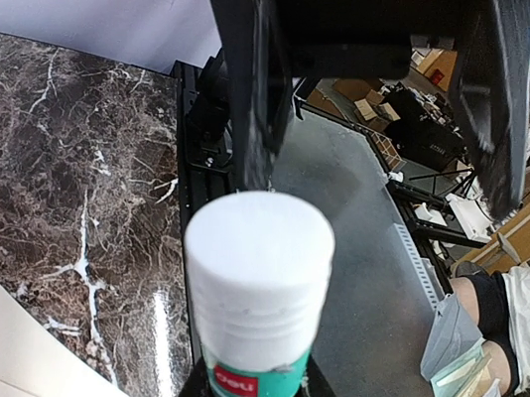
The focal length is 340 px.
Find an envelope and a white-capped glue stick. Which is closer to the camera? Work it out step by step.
Envelope: at (5, 370), depth ~ 20.2 cm
White-capped glue stick: at (259, 246), depth ~ 5.0 cm
Compare the depths: 5.0 < 20.2
Closer: white-capped glue stick
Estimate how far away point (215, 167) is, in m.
0.493
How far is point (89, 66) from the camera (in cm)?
52.0
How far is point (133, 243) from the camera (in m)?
0.355
